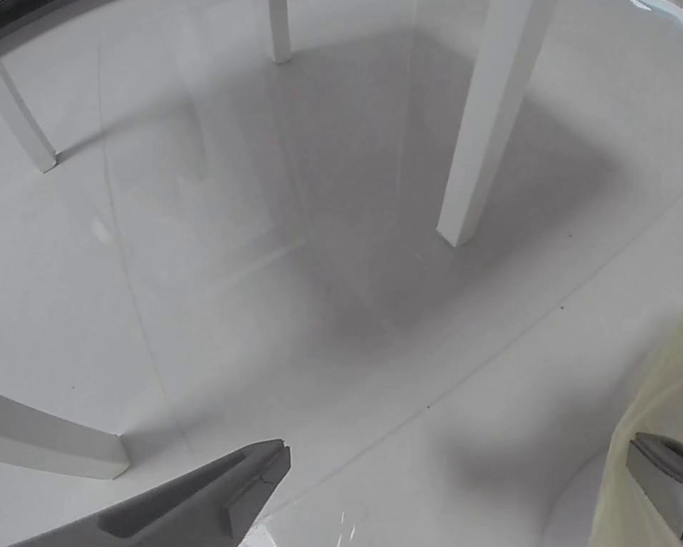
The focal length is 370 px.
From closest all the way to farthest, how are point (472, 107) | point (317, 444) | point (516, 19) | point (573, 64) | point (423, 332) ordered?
1. point (516, 19)
2. point (472, 107)
3. point (317, 444)
4. point (423, 332)
5. point (573, 64)

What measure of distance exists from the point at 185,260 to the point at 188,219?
46 millimetres

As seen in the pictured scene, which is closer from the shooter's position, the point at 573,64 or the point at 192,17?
the point at 573,64

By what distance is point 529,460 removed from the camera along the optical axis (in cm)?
22.6

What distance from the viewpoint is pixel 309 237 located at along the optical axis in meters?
0.337

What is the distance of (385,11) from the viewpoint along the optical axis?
1.899ft

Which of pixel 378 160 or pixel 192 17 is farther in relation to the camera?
pixel 192 17

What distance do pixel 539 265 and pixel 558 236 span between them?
0.046 metres

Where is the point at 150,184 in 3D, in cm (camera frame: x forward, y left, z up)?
(38.7, 20.7, 9.1)

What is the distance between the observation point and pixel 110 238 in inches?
13.99

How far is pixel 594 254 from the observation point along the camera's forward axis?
0.304m

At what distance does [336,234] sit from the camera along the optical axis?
0.336 m

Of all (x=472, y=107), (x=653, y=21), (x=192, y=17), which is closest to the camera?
(x=472, y=107)

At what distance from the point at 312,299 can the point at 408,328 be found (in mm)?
81

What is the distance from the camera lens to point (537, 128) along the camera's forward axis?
402 mm

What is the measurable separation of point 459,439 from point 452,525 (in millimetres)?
60

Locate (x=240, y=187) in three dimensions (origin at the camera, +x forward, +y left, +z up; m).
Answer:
(0.373, 0.103, 0.084)

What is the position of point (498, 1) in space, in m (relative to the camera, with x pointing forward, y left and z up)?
(0.149, -0.071, 0.140)

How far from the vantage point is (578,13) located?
62.9cm

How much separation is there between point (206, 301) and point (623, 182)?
18.27 inches

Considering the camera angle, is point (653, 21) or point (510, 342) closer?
point (510, 342)

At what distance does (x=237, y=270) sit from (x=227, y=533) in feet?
0.863

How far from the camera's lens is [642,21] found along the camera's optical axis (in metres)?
0.663
